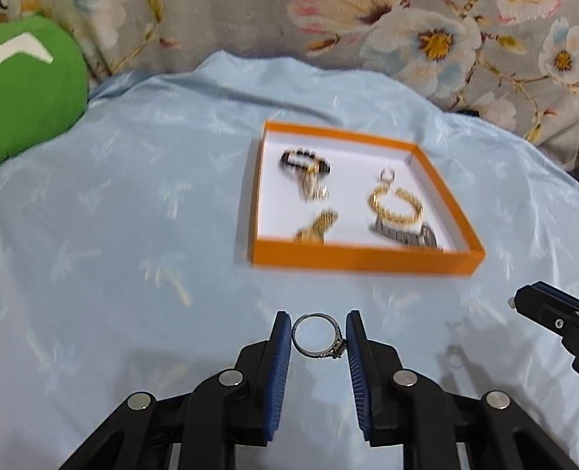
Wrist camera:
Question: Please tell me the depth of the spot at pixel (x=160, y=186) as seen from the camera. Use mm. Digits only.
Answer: 286

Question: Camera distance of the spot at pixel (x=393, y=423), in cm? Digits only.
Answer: 6.3

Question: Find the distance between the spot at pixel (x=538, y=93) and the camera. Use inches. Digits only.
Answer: 17.4

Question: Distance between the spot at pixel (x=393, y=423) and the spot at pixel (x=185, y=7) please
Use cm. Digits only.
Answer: 54.2

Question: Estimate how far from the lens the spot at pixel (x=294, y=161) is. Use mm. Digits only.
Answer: 330

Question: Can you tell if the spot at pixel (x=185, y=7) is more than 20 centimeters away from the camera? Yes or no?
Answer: Yes.

